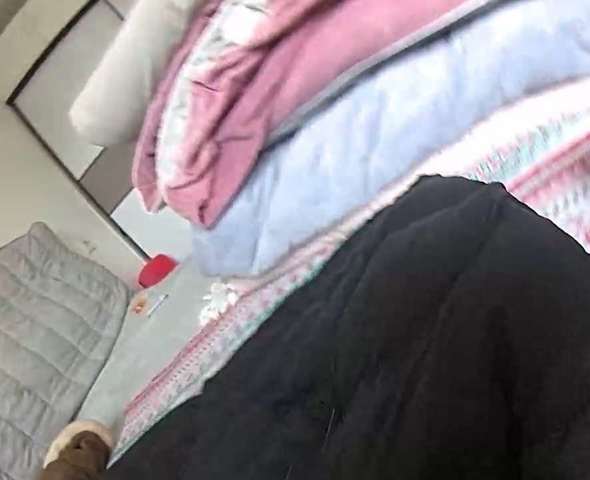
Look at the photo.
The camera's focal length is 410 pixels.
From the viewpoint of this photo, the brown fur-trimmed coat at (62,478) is 51 cm away.
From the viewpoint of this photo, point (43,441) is 86 cm away.
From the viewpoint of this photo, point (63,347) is 120 cm away.
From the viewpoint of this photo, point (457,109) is 38 cm away.
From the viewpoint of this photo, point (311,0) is 38 cm away.
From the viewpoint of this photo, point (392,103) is 43 cm away.
